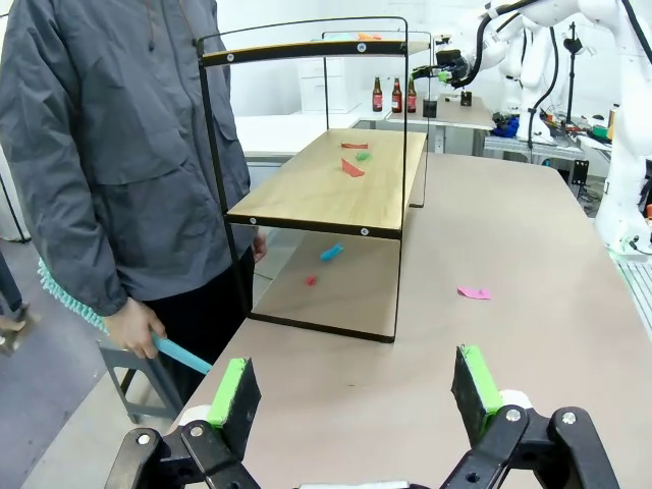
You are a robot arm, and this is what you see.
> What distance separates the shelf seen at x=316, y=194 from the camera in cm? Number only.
44.3
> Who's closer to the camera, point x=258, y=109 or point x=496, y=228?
point x=496, y=228
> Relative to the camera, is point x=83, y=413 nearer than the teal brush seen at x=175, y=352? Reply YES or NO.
NO
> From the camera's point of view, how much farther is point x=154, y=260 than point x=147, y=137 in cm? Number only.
8.9
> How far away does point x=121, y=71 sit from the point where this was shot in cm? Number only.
42.7
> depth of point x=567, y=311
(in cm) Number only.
46.3
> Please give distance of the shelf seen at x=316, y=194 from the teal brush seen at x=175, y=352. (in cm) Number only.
45.4
